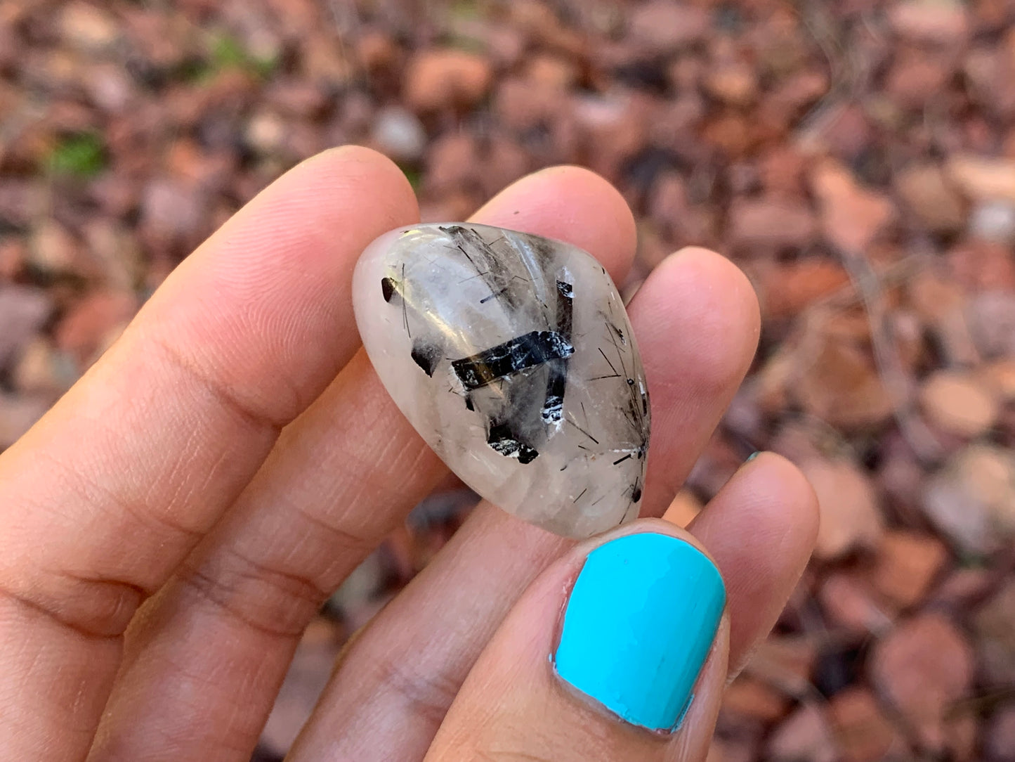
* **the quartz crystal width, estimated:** 1.9 centimetres.
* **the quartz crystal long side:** 2.9 centimetres.
